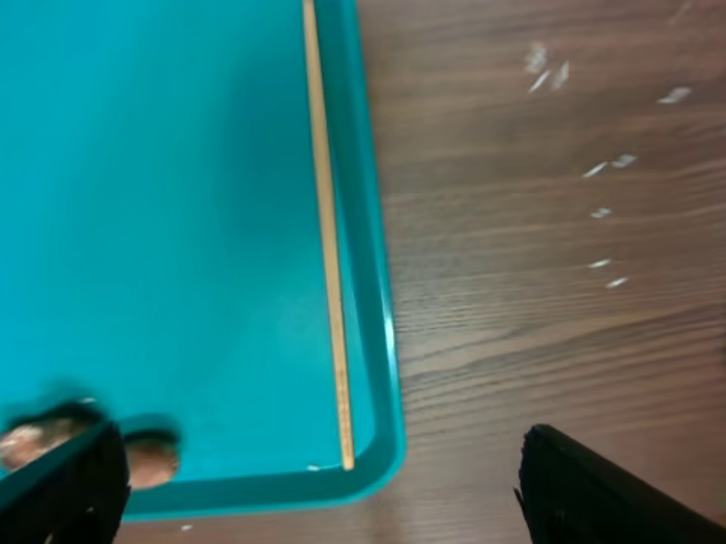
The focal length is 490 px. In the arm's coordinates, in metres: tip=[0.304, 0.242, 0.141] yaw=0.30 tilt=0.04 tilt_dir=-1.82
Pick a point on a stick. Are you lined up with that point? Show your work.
Stick: at (315, 76)
Where the gripper would land: (330, 212)
Offset right in the image ≈ -0.006 m
Offset up in the image ≈ 0.056 m
Image right, in the arm's axes = (cos(yaw), sin(yaw)) = (cos(0.30), sin(0.30)) = (0.955, 0.296)
Image up, in the arm's axes = (-sin(yaw), cos(yaw)) = (-0.296, 0.955)
Move = offset right × image right + offset up × image up = -0.006 × (0.955, 0.296) + 0.056 × (-0.296, 0.955) = (-0.022, 0.052) m
Target = tip + move = (0.304, 0.242) + (-0.022, 0.052) = (0.282, 0.294) m
Length of the move = √((-0.022)² + 0.052²) = 0.056 m
Lined up (within 0.02 m)? 0.056 ≥ 0.02, so no
